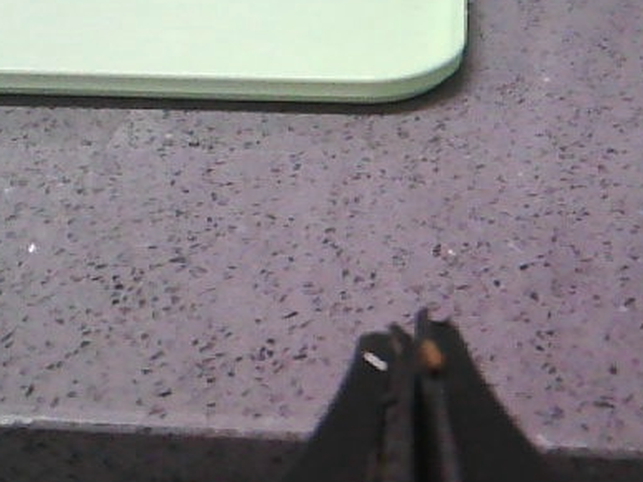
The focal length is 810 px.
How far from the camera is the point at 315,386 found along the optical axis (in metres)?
0.188

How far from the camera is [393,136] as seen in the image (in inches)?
10.57

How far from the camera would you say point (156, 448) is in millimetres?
185

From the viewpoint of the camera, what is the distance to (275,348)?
198 millimetres

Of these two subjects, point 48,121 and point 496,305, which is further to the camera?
point 48,121

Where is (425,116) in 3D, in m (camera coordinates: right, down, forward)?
(0.036, -0.043, 0.278)

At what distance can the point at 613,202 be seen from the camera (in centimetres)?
23.2

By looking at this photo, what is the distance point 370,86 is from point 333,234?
0.221ft

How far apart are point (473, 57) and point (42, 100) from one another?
0.161m

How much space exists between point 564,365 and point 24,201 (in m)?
0.164

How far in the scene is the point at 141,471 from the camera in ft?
0.622

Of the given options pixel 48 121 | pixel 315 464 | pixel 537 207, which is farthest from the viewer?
pixel 48 121

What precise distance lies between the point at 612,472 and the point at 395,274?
0.072 meters

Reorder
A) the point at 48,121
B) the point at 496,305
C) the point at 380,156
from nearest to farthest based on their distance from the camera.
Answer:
the point at 496,305
the point at 380,156
the point at 48,121

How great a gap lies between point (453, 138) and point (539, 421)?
0.115 m

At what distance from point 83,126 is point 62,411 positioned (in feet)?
0.413

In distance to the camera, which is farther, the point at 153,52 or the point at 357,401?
the point at 153,52

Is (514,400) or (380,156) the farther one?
(380,156)

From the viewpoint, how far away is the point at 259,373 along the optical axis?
7.56 inches

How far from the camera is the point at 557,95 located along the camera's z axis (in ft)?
0.929

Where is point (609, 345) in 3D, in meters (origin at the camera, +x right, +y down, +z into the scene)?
(0.067, 0.025, 0.190)

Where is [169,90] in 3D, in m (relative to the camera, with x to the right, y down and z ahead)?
(-0.053, -0.053, 0.289)

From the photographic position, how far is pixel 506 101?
0.923 ft
